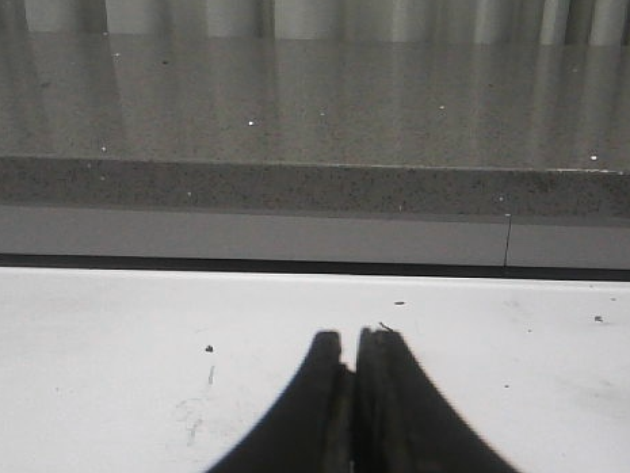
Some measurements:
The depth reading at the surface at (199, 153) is 53.2 cm.
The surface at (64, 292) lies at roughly 52.8 cm from the camera.
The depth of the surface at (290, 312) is 49.2 cm.
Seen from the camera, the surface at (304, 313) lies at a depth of 49.0 cm.
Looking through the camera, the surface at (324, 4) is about 108.0 cm away.
